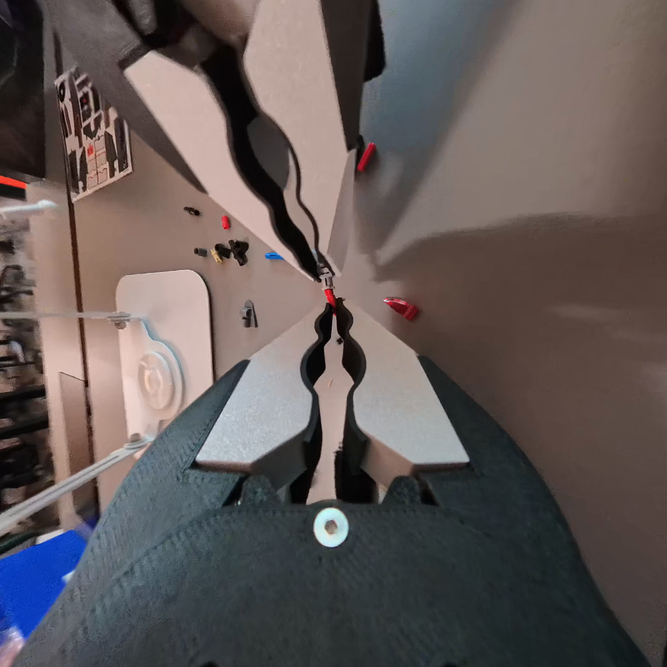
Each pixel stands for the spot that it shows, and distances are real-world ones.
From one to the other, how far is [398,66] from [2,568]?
769mm

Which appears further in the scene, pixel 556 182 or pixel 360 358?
pixel 556 182

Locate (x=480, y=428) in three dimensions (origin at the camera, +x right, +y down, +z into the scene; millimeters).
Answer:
(37, 24, 71)

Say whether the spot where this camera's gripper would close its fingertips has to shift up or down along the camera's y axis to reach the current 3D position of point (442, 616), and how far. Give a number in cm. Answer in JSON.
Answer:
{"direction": "down", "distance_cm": 5.6}

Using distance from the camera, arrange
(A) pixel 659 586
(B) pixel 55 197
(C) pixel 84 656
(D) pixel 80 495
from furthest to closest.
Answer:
(D) pixel 80 495 → (B) pixel 55 197 → (A) pixel 659 586 → (C) pixel 84 656

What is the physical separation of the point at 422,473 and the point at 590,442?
0.411 feet

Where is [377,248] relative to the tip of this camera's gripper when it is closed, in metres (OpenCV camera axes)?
(0.027, -0.038, 0.023)

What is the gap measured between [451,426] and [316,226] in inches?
3.65

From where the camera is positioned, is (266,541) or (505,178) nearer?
(266,541)

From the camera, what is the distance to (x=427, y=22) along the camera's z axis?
150 millimetres

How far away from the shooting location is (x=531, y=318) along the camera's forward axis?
13.9 centimetres

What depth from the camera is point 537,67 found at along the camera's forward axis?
12.9 centimetres

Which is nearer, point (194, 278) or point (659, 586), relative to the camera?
point (659, 586)

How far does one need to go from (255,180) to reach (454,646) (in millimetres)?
136

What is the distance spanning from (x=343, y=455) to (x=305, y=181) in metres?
0.174

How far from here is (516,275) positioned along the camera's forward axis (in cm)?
14.1

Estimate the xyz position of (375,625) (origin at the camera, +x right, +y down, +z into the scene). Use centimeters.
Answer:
(0.6, 4.1, 3.9)

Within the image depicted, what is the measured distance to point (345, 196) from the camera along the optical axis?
0.111 m

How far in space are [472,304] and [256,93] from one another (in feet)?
0.434

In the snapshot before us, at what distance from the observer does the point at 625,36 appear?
0.115m

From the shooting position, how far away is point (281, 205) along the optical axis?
124 millimetres

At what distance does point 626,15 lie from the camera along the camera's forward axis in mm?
114

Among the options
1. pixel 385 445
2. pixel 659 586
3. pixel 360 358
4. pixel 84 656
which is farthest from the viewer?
pixel 659 586

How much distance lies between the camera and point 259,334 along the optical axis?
9.12 inches

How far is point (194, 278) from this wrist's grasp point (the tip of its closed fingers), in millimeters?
174

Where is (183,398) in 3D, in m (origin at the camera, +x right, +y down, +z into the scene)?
(-0.153, 0.066, 0.286)

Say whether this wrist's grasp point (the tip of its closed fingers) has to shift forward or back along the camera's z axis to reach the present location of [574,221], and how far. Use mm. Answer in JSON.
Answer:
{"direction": "back", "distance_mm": 24}
